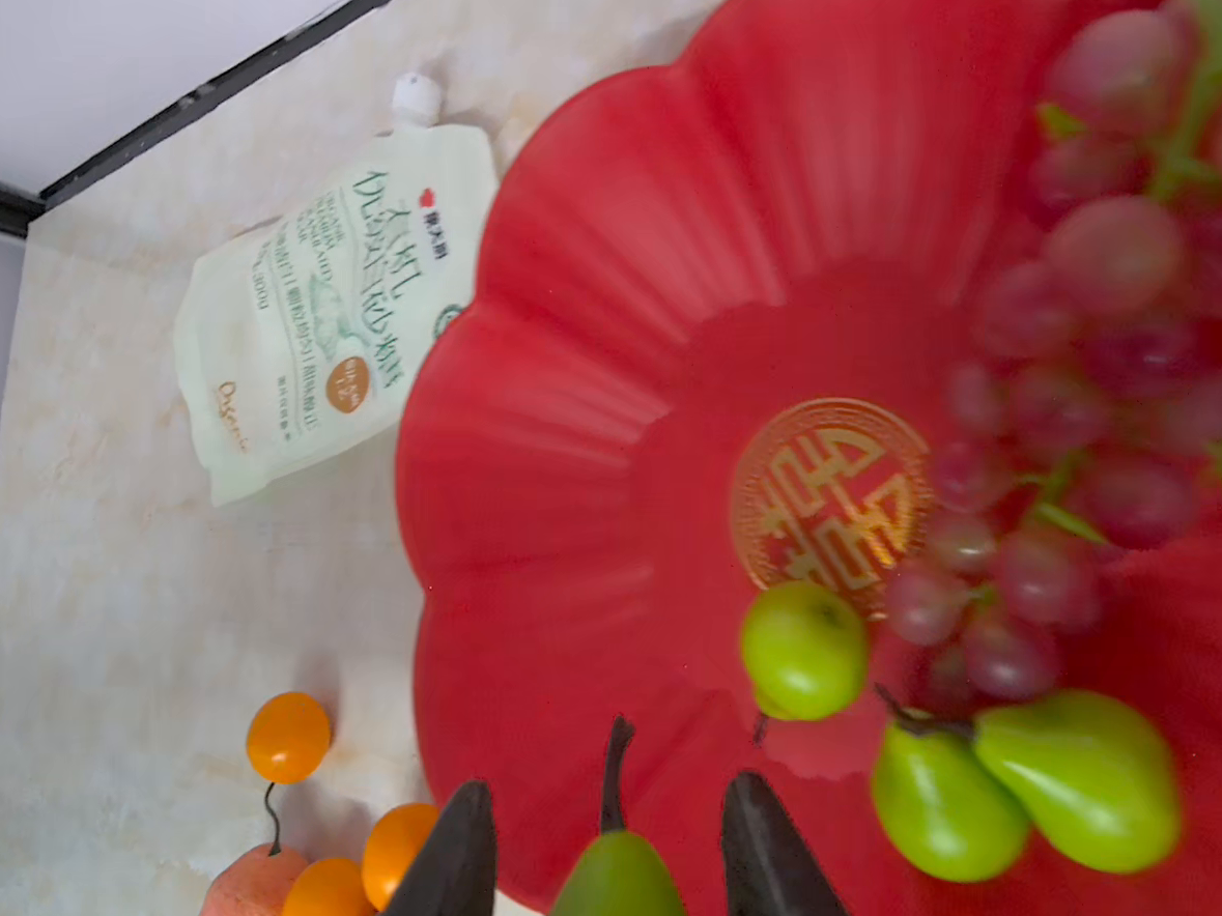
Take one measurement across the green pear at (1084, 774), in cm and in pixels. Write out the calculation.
Physical size ≈ 2.9 cm
Edges: (1032, 820), (1147, 720)
Size in pixels = sqrt((1147 - 1032)^2 + (820 - 720)^2) = 152 px
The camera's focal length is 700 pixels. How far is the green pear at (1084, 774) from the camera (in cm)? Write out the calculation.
Distance from the camera = focal length * physical size / size in pixels = 700 * 2.9 / 152 = 13.4 cm
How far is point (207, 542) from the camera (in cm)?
37.8
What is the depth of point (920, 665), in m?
0.173
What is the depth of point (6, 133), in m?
0.553
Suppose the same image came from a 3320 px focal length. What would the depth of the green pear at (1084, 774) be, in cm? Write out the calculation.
Distance from the camera = focal length * physical size / size in pixels = 3320 * 2.9 / 152 = 63.3 cm
